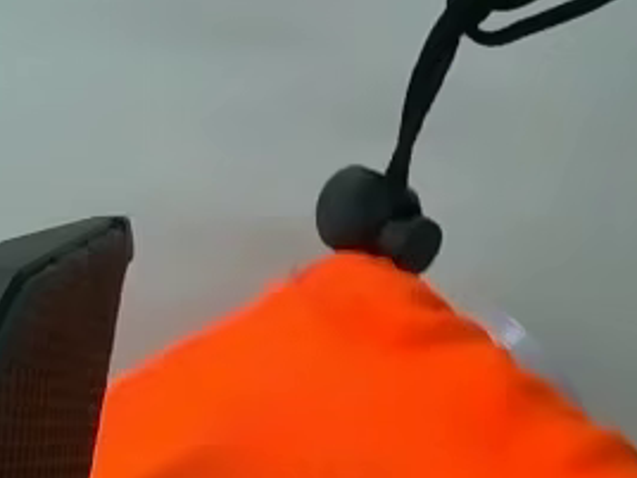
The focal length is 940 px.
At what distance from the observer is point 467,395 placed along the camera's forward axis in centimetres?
13.5

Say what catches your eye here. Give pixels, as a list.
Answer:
- thin black cord (478,13)

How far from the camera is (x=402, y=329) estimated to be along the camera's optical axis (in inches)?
5.55

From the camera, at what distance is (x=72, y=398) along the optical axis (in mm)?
86

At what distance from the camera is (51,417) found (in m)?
0.080

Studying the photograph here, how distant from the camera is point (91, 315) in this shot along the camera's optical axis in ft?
0.296

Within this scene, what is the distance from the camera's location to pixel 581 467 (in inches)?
5.04

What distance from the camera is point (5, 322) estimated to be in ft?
0.239

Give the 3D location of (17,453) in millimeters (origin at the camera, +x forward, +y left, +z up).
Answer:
(73, 23, -16)

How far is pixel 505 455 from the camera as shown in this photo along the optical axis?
0.422 feet
